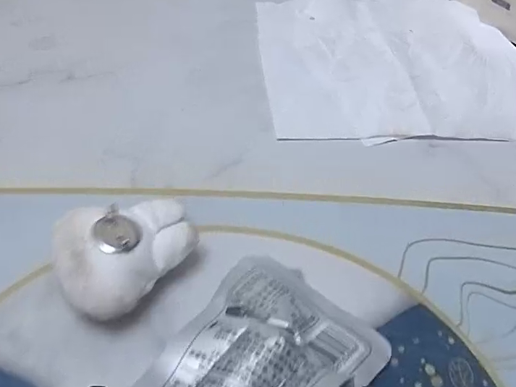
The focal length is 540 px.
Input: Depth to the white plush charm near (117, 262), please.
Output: Around 0.194 m.
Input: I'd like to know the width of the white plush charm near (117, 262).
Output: Around 0.054 m.
